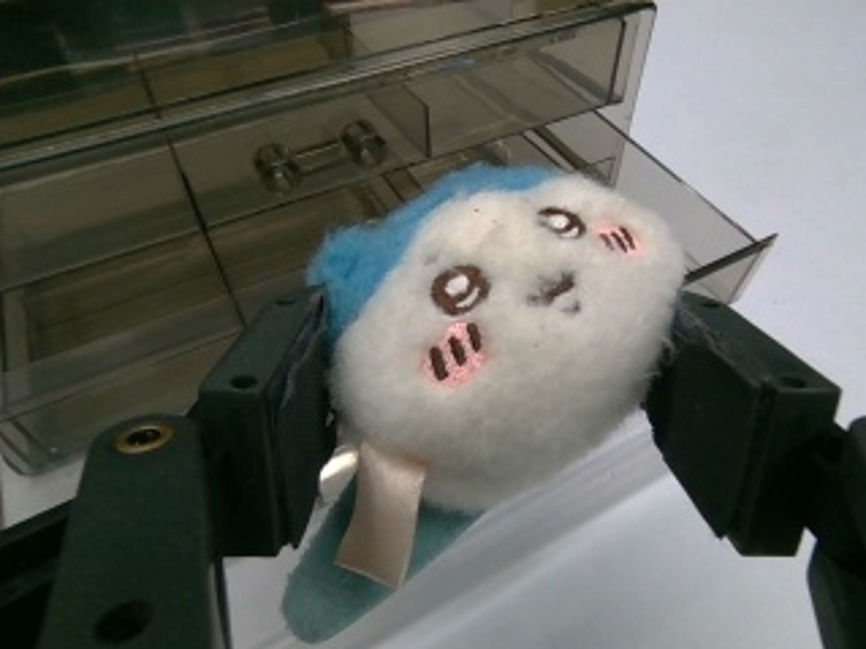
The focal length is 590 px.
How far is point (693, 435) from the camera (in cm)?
8.2
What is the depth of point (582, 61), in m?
0.191
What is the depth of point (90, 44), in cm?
21.8
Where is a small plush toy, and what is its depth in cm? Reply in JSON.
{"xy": [503, 289], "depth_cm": 7.5}
